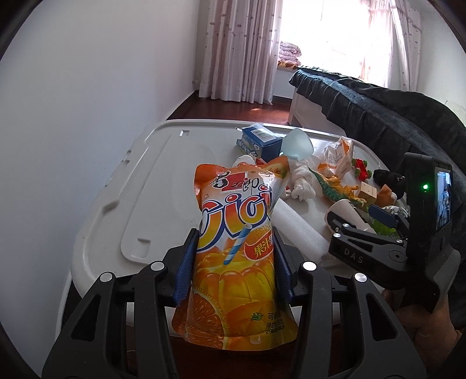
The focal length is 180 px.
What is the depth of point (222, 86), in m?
1.67
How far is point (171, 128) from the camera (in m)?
0.41
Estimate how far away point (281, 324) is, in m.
0.07
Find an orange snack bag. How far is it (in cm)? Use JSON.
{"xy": [230, 310], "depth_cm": 6.9}
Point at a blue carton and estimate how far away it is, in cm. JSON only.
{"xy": [258, 142], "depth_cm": 28.5}
